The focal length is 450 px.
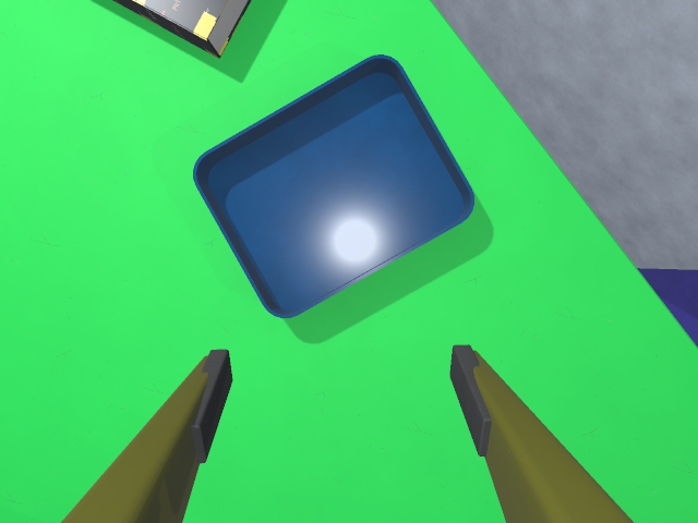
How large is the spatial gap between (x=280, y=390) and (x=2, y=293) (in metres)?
0.244

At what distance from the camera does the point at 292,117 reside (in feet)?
1.181

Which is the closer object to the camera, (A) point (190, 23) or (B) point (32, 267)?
(A) point (190, 23)

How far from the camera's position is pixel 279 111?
0.338 m

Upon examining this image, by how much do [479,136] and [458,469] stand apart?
0.267 meters

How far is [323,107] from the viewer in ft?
1.189

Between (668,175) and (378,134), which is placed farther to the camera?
(668,175)

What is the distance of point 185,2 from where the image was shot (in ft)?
1.105

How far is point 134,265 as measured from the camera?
371mm

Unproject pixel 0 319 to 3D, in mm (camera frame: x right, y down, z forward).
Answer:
(-288, 48, 374)

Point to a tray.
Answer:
(333, 186)

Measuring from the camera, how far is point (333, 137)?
1.188 feet

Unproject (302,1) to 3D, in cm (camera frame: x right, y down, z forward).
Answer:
(-3.7, -21.0, 36.6)

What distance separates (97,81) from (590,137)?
2.968ft

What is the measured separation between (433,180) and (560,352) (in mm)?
170

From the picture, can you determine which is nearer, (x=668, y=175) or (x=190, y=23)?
(x=190, y=23)

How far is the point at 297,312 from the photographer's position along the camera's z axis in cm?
33.8

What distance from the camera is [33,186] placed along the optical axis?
37.3cm
